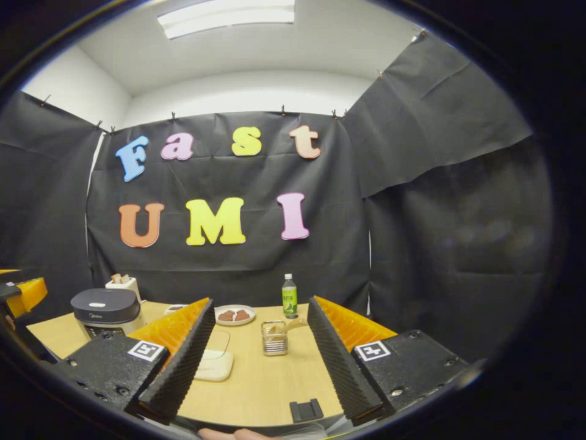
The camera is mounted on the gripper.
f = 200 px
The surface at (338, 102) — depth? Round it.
68 inches

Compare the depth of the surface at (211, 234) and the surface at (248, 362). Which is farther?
the surface at (211, 234)

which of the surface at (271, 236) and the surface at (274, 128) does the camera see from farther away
the surface at (274, 128)

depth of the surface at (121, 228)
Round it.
35 inches

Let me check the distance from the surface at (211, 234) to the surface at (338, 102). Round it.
77 inches

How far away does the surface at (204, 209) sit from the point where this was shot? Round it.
43 inches

